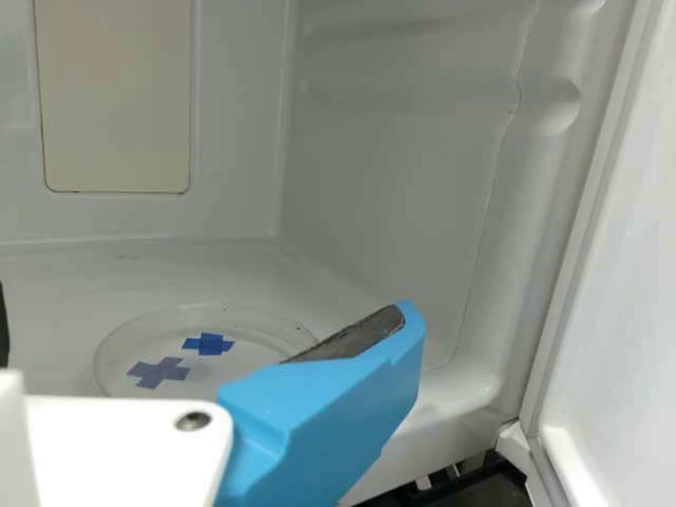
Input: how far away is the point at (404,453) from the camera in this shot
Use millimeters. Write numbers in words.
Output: two hundred eight millimetres
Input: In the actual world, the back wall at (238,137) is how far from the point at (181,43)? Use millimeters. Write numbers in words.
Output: eighty-one millimetres
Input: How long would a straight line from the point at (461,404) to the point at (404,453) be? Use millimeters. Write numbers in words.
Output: thirty-nine millimetres
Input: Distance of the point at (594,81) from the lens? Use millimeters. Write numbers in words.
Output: one hundred ninety-two millimetres
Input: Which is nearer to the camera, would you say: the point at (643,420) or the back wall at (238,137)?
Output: the point at (643,420)
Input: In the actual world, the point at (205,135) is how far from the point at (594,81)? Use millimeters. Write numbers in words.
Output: two hundred ninety-two millimetres
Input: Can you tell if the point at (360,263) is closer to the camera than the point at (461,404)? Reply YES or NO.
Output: NO
